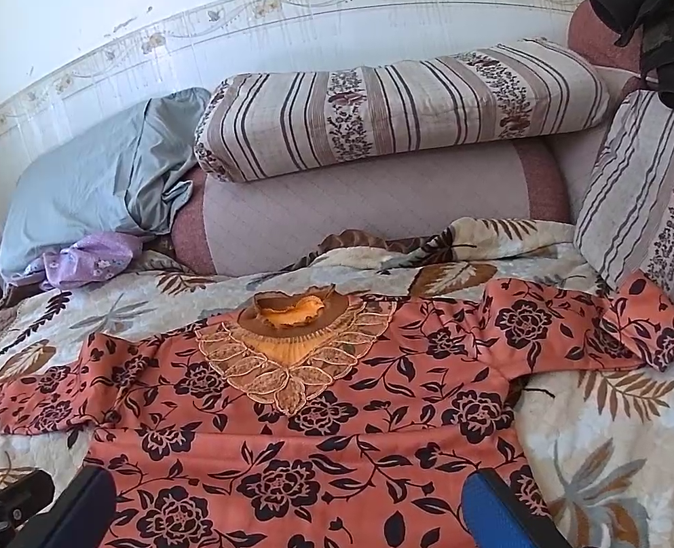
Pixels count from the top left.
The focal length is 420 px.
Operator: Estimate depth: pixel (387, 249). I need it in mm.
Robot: 721 millimetres
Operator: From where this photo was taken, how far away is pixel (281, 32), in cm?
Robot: 88.2 centimetres
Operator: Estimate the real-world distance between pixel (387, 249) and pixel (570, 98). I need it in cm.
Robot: 43.9 centimetres
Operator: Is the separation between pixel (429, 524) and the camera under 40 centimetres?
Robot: Yes
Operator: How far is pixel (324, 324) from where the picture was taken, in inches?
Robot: 22.3 inches
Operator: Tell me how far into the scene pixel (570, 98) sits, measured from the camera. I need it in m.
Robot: 0.598 metres
